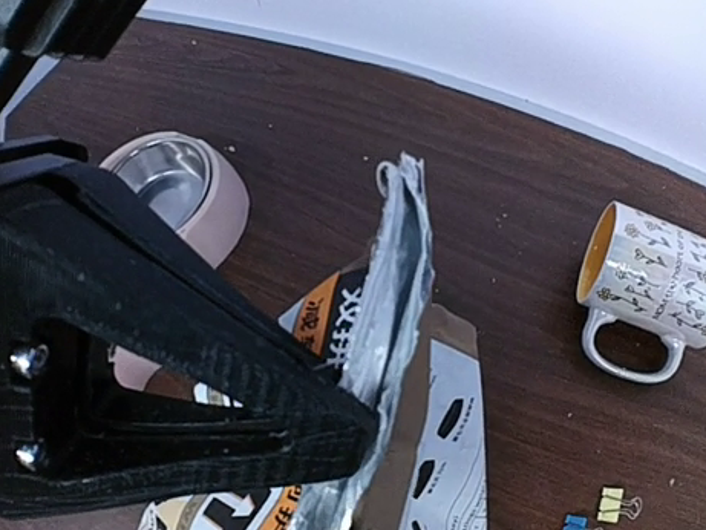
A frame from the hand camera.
Q1. Depth estimate for the point at (111, 112), please.
A1. 22.1 in

Q2. Which one is more distant from the lens: the point at (303, 481) or the point at (45, 330)?
A2. the point at (303, 481)

Q3. Which object, the point at (584, 372) or the point at (316, 311), has more distance to the camera?
A3. the point at (584, 372)

Q4. If I'm looking through this camera, how far away is the point at (95, 48)?
A4. 3.2 in

Q5. Depth of the point at (533, 251) from the viewer?
A5. 17.3 in

Q6. The point at (303, 481) from the point at (45, 330), distance?
A6. 2.2 in

